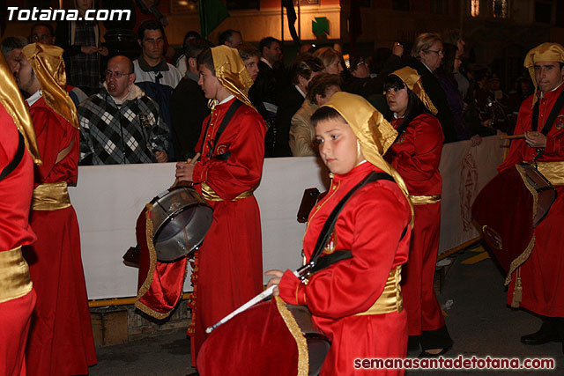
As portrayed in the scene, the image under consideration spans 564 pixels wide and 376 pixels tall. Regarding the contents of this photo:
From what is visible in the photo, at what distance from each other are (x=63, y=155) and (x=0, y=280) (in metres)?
2.43

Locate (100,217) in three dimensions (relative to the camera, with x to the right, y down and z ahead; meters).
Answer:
(-1.63, 0.26, 6.30)

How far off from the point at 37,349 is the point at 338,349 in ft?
9.49

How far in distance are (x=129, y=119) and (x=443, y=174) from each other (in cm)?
366

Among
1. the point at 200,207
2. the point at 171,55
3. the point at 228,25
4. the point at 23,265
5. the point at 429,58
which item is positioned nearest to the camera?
the point at 23,265

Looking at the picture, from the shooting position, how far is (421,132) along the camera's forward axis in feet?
19.4

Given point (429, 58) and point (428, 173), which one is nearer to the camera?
point (428, 173)

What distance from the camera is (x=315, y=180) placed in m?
7.04

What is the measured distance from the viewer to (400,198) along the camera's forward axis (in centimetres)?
326

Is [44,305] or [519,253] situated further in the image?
[519,253]

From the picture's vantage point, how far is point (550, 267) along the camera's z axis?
648 cm

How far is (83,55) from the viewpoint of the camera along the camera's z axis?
26.8 feet

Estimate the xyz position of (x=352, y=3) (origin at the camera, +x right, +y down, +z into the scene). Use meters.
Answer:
(1.45, -3.80, 14.52)

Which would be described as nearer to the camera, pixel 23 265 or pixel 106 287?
pixel 23 265

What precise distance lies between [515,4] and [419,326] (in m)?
38.2

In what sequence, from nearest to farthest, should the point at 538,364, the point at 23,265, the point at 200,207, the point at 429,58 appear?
1. the point at 23,265
2. the point at 200,207
3. the point at 538,364
4. the point at 429,58

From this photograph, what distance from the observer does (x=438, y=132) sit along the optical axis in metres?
5.97

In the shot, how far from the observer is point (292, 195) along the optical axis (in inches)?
272

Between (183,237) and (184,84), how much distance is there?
8.32 ft

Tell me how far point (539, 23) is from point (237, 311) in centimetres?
4303

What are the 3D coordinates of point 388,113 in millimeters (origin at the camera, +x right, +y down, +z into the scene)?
(966, -682, 6402)

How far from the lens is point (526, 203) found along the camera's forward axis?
619 cm

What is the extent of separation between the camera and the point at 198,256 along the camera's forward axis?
549cm
